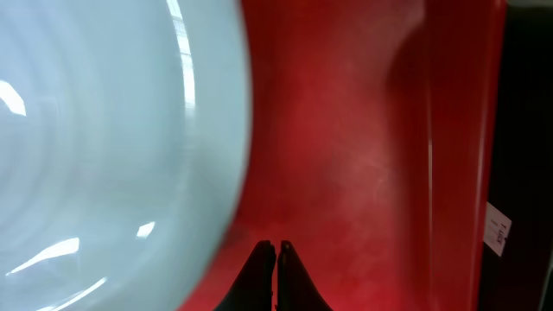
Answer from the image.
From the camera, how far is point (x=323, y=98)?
3.9 in
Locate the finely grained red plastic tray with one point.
(x=346, y=148)
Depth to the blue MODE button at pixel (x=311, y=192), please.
I don't see the blue MODE button anywhere in the frame.
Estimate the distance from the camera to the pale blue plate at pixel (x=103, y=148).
3.6 in
